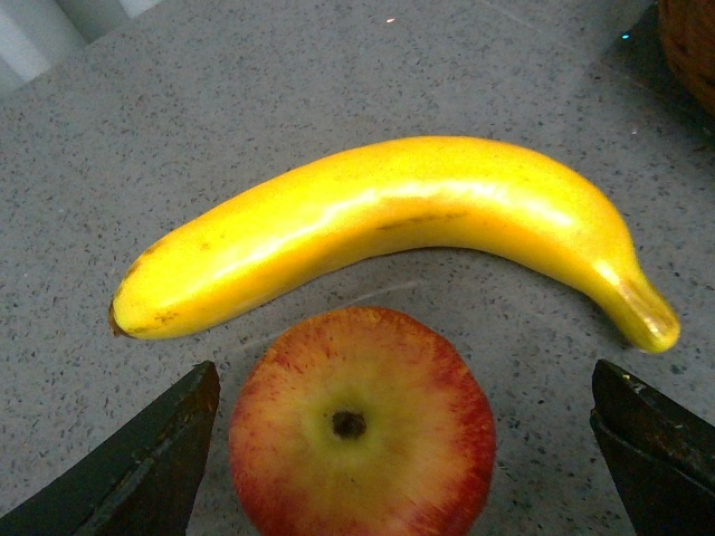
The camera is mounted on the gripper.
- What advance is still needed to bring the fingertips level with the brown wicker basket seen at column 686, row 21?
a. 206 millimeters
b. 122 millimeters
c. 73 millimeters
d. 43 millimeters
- b.
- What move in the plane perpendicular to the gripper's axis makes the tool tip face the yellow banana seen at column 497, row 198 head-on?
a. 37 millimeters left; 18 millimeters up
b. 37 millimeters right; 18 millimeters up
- b.
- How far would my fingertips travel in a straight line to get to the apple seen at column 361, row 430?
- 16 millimeters
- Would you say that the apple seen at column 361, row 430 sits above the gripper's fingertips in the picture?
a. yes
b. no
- b.
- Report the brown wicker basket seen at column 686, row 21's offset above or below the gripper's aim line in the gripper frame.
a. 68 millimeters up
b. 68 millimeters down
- a.
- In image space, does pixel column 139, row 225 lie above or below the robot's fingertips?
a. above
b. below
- a.
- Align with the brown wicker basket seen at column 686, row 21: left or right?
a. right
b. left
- a.
